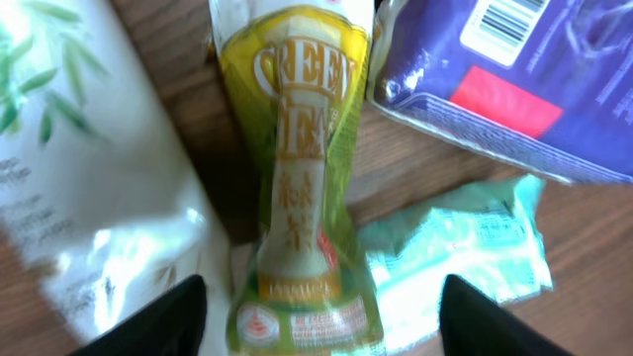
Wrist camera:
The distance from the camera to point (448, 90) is 9.4 cm.
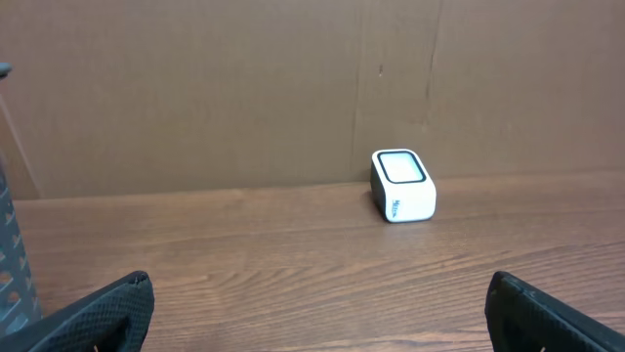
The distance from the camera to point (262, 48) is 56.6 cm.
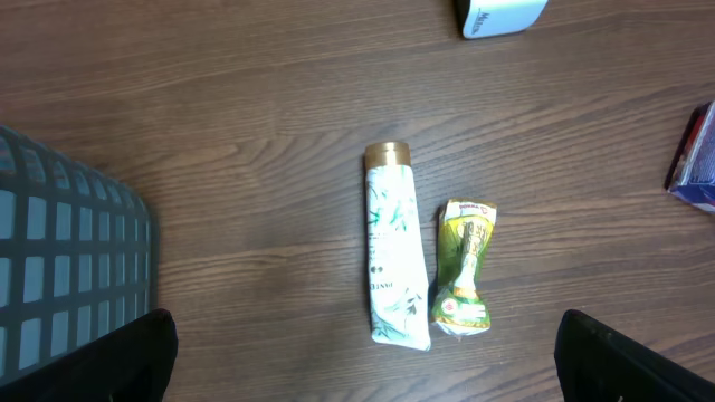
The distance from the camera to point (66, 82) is 42.4 cm.
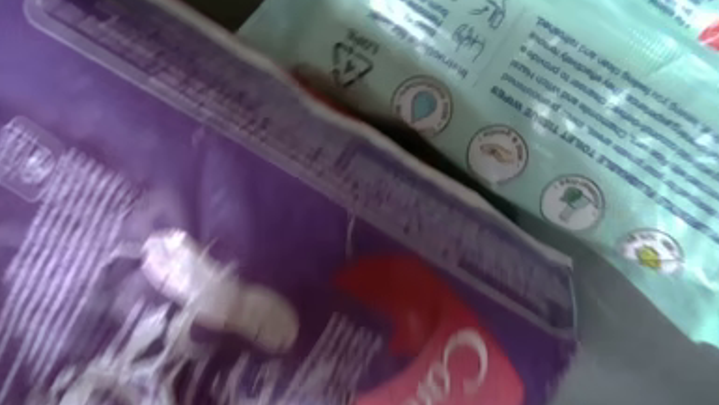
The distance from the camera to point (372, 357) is 10.3 cm.
